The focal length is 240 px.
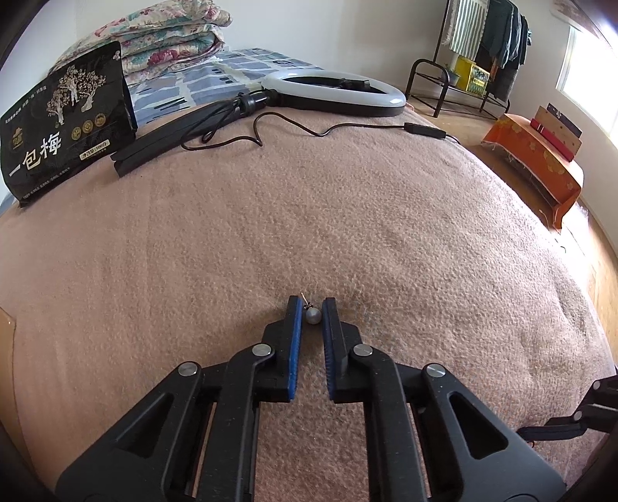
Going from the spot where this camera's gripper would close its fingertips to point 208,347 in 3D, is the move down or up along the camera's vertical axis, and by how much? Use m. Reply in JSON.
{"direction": "down", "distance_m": 0.018}

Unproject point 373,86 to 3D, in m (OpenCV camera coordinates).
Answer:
(0.126, -0.312, 0.388)

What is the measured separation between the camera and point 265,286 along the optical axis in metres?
0.129

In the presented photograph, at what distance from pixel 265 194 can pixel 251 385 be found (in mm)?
141

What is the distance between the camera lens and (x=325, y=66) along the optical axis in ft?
4.190

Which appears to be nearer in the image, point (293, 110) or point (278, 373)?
point (278, 373)

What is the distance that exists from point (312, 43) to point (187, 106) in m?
1.304

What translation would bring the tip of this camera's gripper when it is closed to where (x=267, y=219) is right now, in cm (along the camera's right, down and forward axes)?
(-2.9, -5.1, 3.0)

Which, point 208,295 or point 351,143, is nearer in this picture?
point 208,295

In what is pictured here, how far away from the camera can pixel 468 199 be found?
0.199 metres

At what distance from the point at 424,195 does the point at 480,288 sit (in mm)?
97

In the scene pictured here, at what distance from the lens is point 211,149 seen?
215 millimetres

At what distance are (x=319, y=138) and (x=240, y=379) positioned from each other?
239 mm

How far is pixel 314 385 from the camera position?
9.8 centimetres

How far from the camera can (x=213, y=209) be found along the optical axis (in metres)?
0.163

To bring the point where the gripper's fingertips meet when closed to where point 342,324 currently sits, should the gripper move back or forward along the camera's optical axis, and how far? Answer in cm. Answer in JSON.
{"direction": "back", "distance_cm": 3.4}

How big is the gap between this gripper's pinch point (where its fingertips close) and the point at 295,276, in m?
0.018

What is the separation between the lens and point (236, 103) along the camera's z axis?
0.250 metres

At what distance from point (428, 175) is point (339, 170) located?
0.096 meters

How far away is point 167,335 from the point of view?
10.4 cm

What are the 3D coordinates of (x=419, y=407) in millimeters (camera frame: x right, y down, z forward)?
(36, 54, 58)

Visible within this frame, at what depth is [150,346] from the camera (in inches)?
3.89

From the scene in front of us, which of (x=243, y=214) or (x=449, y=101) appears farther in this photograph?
(x=449, y=101)

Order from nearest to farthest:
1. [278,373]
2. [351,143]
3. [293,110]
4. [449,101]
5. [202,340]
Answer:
[278,373], [202,340], [351,143], [293,110], [449,101]

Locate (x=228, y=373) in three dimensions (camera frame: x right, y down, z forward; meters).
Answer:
(-0.026, 0.041, 0.065)

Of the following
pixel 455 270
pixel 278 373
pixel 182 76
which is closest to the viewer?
pixel 278 373

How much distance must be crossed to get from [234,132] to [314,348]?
23.6 centimetres
